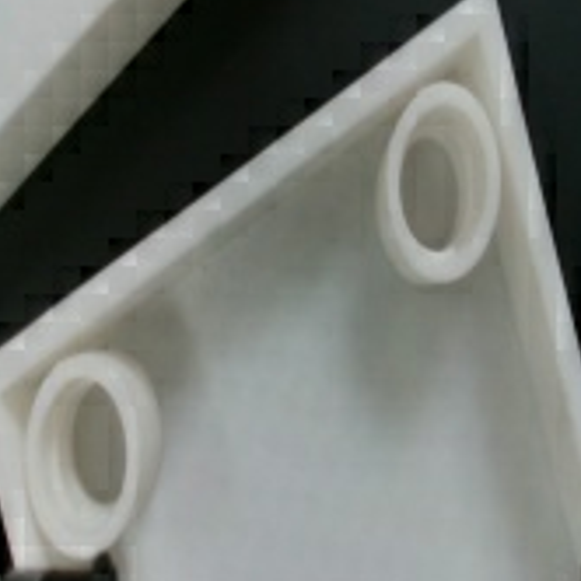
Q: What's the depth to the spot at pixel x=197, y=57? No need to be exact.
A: That's 194 mm.
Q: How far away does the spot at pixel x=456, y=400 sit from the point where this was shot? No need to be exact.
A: The spot at pixel x=456, y=400 sits about 186 mm away.
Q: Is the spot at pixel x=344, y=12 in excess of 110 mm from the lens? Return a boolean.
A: True
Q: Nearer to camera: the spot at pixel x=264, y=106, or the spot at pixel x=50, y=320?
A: The spot at pixel x=50, y=320 is in front.
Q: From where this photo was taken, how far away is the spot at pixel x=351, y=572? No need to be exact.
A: About 186 mm.
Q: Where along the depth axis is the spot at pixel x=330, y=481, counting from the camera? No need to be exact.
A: 187 mm, roughly.
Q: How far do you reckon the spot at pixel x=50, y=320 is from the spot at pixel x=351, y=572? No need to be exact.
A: Straight line: 106 mm.
